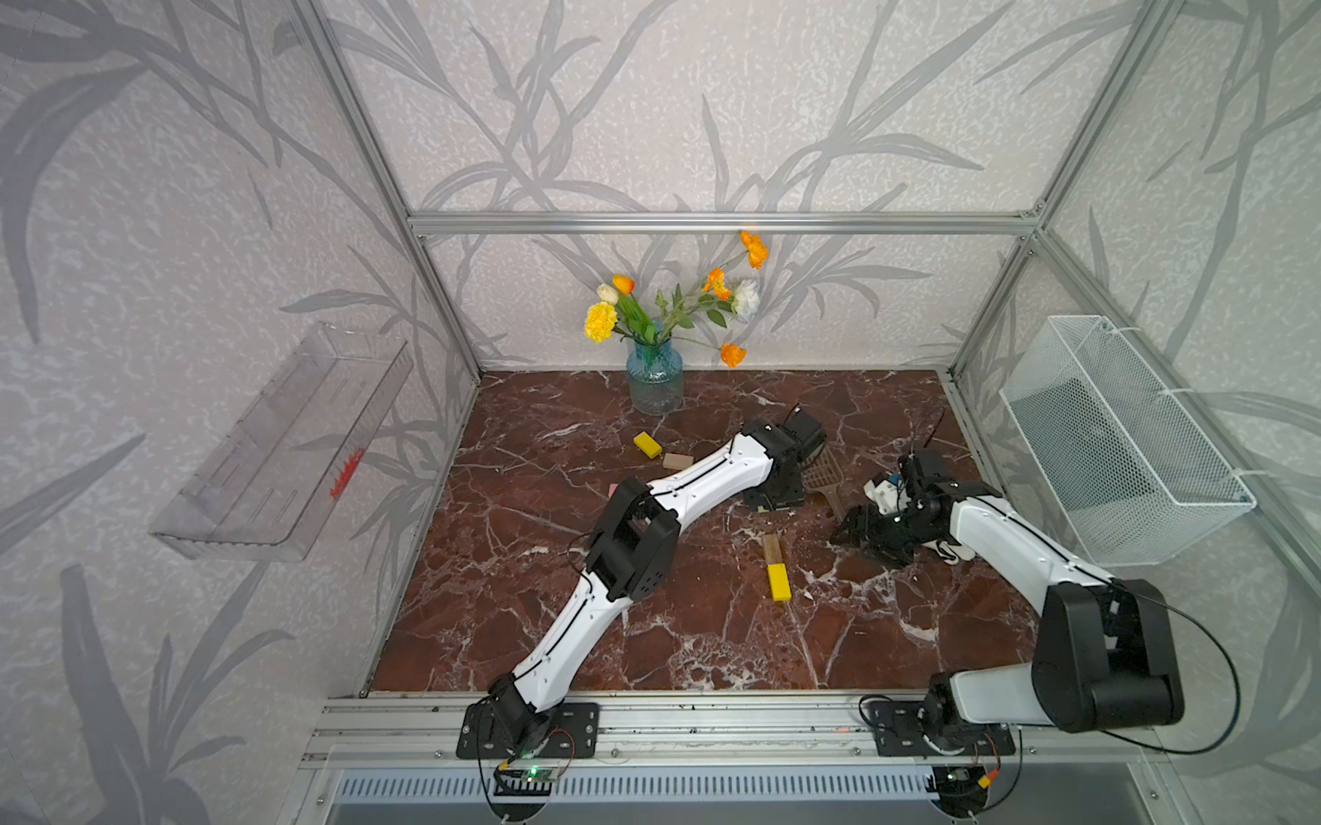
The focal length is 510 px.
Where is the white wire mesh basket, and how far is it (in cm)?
(1154, 496), 60.9 cm
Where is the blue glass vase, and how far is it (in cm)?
(655, 372), 105.9 cm
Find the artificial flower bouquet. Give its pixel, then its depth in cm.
(612, 314), 92.4 cm
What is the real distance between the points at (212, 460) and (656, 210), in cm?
75.9
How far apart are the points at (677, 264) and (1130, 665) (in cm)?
91.5
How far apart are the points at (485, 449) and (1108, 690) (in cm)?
105.4
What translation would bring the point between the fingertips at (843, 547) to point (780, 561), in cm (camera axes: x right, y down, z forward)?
-10.2, 3.5, 4.0
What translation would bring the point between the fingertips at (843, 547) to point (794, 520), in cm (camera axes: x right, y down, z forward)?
-6.3, -2.4, 11.2
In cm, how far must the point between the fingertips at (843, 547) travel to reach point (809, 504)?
14.2
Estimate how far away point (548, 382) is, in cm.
121.3
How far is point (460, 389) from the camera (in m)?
1.22
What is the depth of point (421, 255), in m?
0.99
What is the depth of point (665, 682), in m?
0.80
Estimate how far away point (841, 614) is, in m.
0.87
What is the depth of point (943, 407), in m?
1.17
